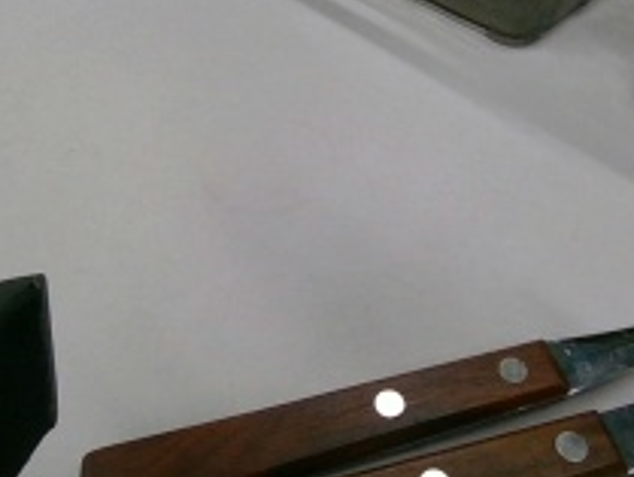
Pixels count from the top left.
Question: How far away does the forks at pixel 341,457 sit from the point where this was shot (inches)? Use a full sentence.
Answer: The forks at pixel 341,457 sits 5.0in from the camera.

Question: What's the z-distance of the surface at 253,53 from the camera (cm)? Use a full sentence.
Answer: The distance from the camera to the surface at 253,53 is 22.3cm.

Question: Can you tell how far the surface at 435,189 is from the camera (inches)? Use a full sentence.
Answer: Measured from the camera, the surface at 435,189 is 7.1in away.

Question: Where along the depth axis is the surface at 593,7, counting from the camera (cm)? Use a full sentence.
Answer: Along the camera's viewing axis, the surface at 593,7 is 23.5cm out.

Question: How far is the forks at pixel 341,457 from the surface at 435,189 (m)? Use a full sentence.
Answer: The vector from the forks at pixel 341,457 to the surface at 435,189 has a length of 0.081m.

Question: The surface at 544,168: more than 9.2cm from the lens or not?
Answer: yes

